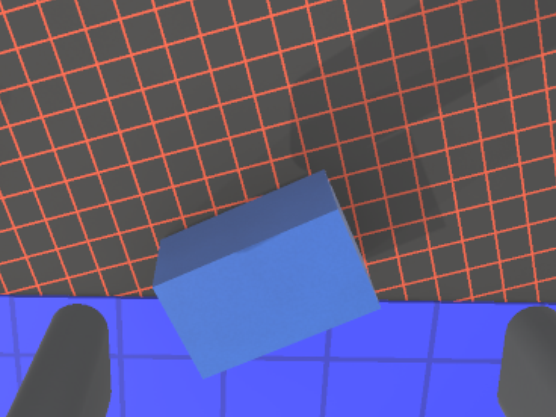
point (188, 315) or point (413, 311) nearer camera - Point (188, 315)
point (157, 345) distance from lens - 22.9 centimetres
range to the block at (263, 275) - 19.2 centimetres
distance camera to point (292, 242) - 19.0 centimetres
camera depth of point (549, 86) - 21.1 centimetres
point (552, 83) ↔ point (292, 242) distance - 7.7 centimetres
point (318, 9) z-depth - 20.1 centimetres
